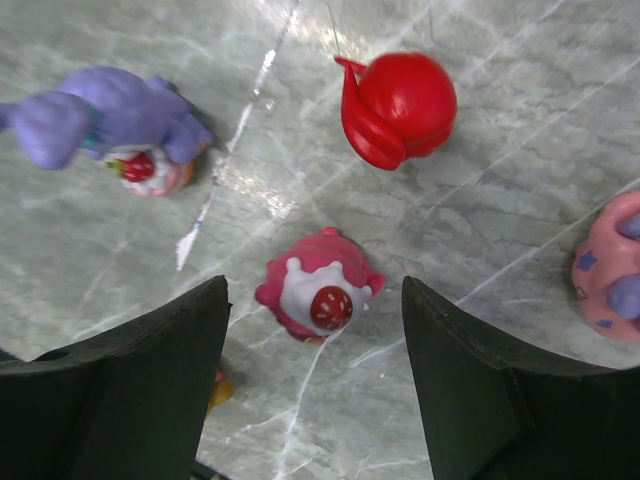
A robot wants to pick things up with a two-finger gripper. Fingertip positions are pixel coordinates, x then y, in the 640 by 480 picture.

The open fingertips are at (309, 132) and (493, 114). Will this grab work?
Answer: Yes

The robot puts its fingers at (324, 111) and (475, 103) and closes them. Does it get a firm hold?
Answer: Yes

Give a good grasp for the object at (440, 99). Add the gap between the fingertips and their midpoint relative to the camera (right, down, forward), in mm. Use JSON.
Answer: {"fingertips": [[315, 79], [472, 146]], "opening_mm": 62, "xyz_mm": [24, -45, 141]}

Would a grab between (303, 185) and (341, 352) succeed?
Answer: Yes

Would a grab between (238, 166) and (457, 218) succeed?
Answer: No

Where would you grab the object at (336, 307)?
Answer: [[223, 242], [424, 306]]

